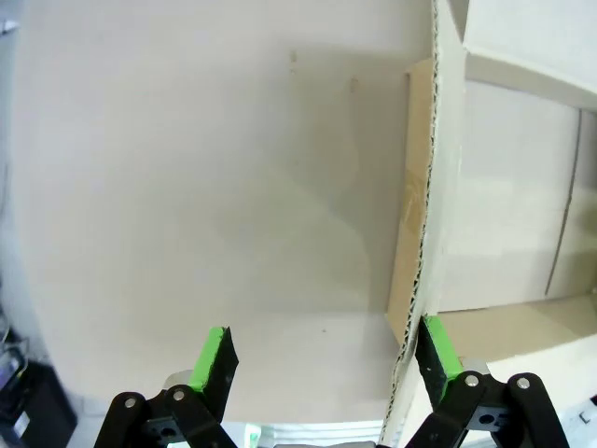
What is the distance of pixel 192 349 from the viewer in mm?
350

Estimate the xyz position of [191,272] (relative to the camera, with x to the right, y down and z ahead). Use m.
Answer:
(-0.105, 0.043, 0.322)

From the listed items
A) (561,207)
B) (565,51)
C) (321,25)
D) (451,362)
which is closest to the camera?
(451,362)

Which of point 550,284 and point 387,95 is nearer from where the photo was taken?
point 387,95

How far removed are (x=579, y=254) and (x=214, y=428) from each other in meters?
0.472

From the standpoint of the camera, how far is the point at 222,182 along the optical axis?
0.297 meters

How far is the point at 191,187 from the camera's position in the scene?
297mm

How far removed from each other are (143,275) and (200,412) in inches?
10.60

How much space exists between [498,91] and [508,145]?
5.5 cm

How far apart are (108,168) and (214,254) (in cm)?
13.4

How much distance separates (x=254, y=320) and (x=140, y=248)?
0.137 metres

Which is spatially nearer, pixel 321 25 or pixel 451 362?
pixel 451 362

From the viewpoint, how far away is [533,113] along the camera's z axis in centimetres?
28.1

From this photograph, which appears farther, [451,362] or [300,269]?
[300,269]

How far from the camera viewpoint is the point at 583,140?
11.41 inches

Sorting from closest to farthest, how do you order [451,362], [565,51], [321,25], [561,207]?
1. [451,362]
2. [565,51]
3. [321,25]
4. [561,207]

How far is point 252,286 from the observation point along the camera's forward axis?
0.329 meters

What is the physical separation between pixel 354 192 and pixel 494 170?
14.9 cm

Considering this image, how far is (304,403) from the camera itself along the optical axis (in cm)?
38.2

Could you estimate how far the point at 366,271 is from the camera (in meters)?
0.329

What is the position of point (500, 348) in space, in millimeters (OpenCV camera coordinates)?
(191, 114, 268)

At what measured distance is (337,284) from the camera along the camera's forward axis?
0.332 metres

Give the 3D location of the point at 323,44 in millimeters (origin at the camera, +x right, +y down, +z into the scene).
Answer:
(21, -159, 263)
